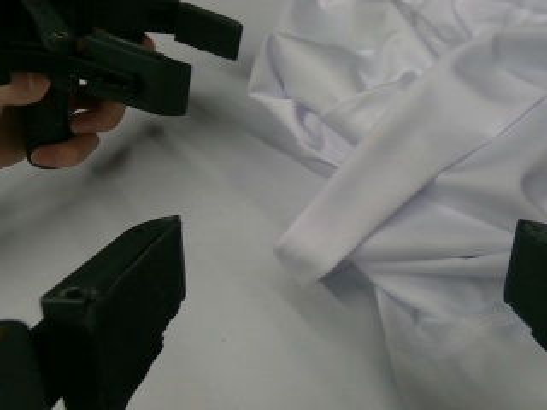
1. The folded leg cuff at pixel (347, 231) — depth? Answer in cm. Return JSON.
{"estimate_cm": 15.2}
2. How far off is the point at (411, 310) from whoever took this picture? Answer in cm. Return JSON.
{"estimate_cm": 14.7}
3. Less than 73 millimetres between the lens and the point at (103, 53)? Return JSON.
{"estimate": false}
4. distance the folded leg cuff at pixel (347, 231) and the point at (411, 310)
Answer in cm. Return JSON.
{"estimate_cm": 4.1}
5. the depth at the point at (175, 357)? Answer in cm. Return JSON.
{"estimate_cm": 17.8}
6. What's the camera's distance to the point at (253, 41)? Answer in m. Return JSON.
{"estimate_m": 0.307}
